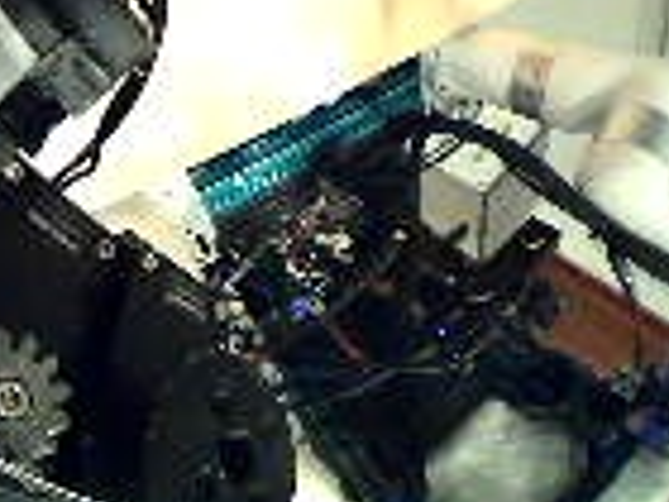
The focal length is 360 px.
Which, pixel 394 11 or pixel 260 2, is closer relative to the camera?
pixel 260 2

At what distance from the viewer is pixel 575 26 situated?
2.972 feet

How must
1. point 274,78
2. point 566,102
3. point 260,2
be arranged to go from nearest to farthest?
point 260,2
point 274,78
point 566,102

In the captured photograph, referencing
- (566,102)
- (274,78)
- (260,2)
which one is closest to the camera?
(260,2)

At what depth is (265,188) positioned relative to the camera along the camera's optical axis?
41.6cm

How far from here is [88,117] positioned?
0.700ft

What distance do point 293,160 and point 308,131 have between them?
0.124 ft

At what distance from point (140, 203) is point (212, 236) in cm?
11.6

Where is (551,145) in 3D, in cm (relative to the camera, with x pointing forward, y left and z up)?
(132.2, -85.8, 31.6)

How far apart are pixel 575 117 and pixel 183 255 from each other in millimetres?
399

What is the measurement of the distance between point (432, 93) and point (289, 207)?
9.73 inches

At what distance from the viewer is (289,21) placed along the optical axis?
0.822 ft

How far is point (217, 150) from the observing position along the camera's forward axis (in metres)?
0.295

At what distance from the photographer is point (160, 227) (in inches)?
11.37

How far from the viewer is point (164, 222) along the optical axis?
0.300m

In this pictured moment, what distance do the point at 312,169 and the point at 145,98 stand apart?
0.794 feet

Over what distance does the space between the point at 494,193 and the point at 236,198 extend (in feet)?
3.340

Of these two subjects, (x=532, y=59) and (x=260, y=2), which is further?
(x=532, y=59)

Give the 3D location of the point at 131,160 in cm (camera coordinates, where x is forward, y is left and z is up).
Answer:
(25.6, 15.9, 6.1)

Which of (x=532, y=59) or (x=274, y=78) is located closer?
(x=274, y=78)

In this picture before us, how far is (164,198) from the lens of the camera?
1.039 ft

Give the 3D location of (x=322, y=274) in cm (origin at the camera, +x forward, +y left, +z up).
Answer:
(68.9, 2.0, -4.2)

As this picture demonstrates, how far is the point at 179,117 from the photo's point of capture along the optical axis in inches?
10.01
